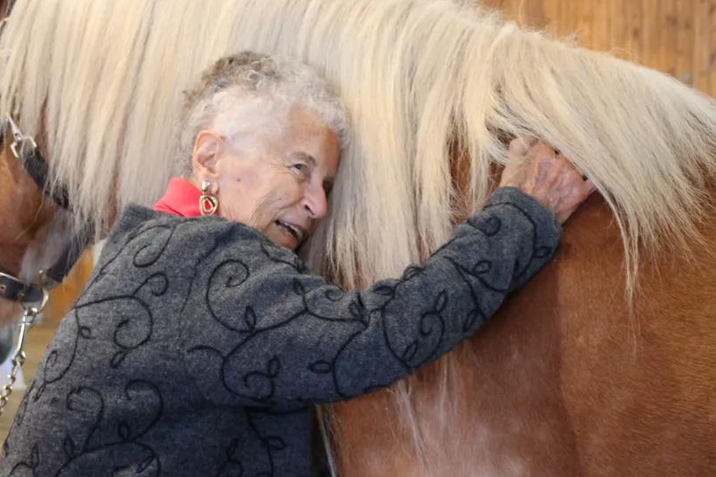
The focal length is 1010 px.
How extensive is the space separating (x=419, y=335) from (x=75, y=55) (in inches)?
27.6

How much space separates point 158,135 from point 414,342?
0.52 metres

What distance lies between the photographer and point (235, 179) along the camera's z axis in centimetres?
112

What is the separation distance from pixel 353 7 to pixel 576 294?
1.55 feet

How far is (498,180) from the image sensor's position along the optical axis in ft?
3.70

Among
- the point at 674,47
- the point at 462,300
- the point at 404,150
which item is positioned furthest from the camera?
the point at 674,47

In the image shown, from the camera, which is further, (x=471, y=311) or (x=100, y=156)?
(x=100, y=156)

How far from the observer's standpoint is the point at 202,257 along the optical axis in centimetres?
101

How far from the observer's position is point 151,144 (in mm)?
1312

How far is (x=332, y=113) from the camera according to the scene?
1167mm

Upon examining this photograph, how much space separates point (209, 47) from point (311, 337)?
0.49 meters

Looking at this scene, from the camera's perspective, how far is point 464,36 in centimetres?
124

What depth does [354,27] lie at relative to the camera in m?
1.25

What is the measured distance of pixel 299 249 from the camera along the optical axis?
1215 mm

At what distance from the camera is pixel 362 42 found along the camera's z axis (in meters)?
1.24

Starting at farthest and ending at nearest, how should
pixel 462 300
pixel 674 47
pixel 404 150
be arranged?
1. pixel 674 47
2. pixel 404 150
3. pixel 462 300

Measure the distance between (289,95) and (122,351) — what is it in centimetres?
34

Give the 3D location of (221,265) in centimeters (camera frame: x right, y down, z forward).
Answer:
(-14, 3, 101)

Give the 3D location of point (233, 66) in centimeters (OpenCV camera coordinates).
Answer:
(-14, -20, 117)

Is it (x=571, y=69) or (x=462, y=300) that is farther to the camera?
(x=571, y=69)

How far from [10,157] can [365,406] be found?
71cm

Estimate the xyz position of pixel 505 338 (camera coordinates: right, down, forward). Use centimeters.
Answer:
(15, 10, 106)
